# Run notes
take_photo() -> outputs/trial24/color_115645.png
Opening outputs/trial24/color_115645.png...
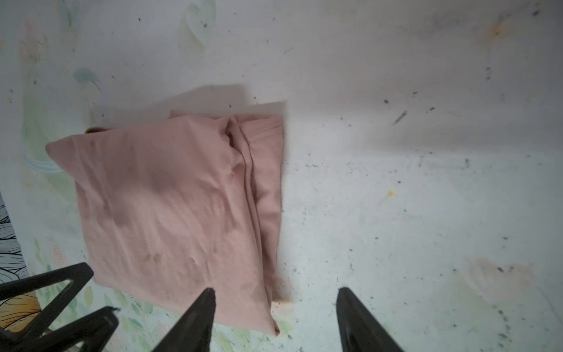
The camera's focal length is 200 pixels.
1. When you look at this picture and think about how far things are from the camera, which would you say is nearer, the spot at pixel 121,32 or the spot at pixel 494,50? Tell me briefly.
The nearer one is the spot at pixel 494,50.
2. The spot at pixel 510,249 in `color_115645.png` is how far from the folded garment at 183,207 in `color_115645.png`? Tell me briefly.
Estimated: 247 mm.
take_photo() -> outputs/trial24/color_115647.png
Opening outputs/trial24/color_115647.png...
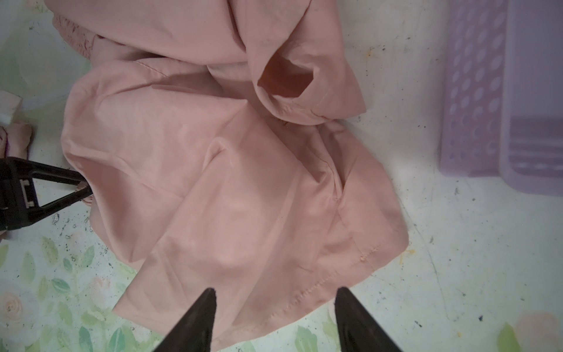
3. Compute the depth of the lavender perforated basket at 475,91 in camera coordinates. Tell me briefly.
Somewhere near 165 mm.
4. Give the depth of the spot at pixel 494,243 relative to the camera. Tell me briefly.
I'd estimate 202 mm.
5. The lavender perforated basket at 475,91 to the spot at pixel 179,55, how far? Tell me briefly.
Around 276 mm.
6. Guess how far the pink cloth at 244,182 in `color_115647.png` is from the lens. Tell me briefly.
Around 163 mm.
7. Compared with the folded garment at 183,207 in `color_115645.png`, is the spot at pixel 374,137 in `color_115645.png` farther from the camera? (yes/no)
No
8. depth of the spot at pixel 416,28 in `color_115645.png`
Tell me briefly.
Approximately 123 mm.
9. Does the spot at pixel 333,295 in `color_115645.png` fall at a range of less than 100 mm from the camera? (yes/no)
No
